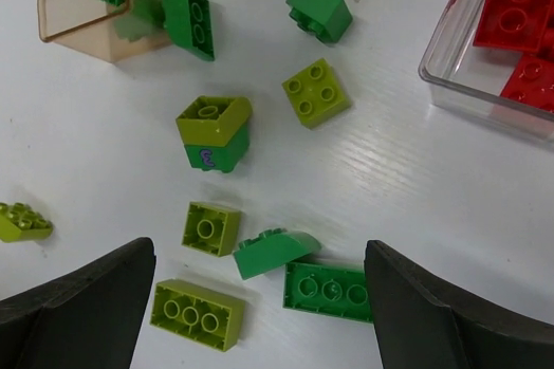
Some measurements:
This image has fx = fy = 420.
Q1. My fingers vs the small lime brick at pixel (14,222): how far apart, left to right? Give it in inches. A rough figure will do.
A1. 8 in left, approximately.

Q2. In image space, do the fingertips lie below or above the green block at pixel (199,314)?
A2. In the frame, the fingertips are above the green block at pixel (199,314).

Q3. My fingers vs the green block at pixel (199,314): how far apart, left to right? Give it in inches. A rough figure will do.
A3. 2 in left, approximately.

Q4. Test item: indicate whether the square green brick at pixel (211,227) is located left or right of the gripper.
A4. Should be left.

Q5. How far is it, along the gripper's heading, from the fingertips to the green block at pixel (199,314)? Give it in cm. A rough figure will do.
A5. Approx. 4 cm.

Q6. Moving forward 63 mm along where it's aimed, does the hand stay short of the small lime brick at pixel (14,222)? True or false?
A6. True

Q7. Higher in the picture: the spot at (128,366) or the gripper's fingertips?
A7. In the picture, the gripper's fingertips appear higher than the spot at (128,366).

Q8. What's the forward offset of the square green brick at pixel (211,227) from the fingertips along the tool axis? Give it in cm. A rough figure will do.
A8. Close to 9 cm.

